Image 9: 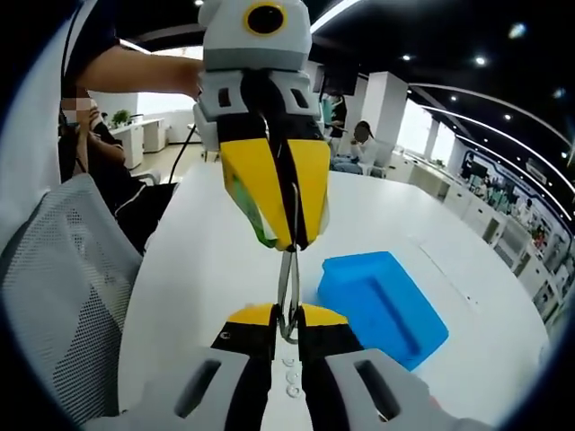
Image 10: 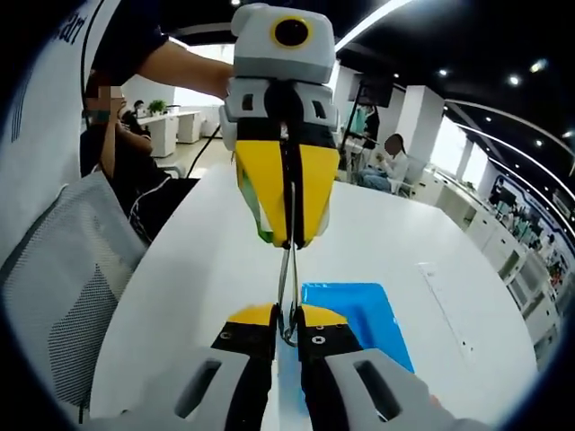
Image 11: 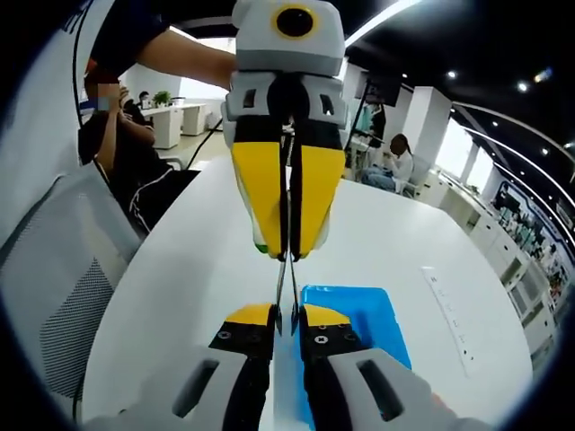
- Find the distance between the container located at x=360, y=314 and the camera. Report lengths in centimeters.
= 24.0
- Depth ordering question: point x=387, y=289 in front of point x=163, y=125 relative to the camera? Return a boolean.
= true
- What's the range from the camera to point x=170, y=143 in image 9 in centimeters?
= 354.4
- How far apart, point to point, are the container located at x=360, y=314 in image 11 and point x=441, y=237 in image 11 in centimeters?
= 54.8
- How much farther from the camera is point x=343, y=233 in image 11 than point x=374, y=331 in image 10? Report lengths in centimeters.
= 19.6
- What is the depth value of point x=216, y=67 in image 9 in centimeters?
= 9.3
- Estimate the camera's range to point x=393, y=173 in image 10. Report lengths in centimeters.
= 201.4
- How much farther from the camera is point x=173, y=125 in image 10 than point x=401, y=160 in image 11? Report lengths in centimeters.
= 71.8
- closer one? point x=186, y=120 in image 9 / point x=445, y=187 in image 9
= point x=445, y=187 in image 9
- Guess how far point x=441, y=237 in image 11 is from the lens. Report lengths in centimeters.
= 53.4
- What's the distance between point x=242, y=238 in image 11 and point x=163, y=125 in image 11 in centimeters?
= 323.1
